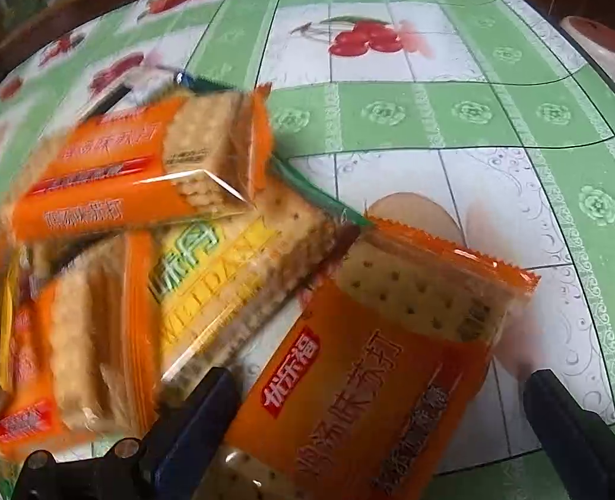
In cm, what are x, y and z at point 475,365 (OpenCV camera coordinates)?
(4.7, 3.3, 9.2)

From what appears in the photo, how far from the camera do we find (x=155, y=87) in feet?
0.65

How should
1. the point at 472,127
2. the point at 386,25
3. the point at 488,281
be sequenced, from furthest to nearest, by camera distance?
the point at 386,25, the point at 472,127, the point at 488,281

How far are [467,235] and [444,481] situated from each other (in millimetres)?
93

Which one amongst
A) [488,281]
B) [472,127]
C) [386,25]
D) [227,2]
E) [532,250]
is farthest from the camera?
[227,2]

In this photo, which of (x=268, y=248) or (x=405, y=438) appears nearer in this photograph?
(x=405, y=438)

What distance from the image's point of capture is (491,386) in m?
0.10

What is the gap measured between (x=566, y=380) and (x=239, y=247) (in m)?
0.12

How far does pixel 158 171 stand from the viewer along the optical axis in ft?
0.35

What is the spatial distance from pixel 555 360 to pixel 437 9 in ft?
0.94

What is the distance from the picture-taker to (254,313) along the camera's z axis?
11.0cm

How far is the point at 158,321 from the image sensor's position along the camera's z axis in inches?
4.11

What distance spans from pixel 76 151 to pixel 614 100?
0.27m

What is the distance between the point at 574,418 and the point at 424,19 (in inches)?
11.25

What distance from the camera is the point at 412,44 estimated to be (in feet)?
0.71

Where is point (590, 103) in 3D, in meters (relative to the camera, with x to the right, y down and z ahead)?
(0.162, -0.092, 0.156)

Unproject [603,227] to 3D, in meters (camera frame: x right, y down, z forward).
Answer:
(0.132, -0.012, 0.126)

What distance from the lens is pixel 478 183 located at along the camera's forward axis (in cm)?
14.8

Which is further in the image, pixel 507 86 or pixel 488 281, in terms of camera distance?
pixel 507 86

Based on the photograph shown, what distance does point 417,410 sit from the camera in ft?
0.29

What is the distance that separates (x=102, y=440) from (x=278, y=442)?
0.263 ft

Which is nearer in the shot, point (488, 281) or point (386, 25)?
point (488, 281)

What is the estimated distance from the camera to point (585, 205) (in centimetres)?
13.3
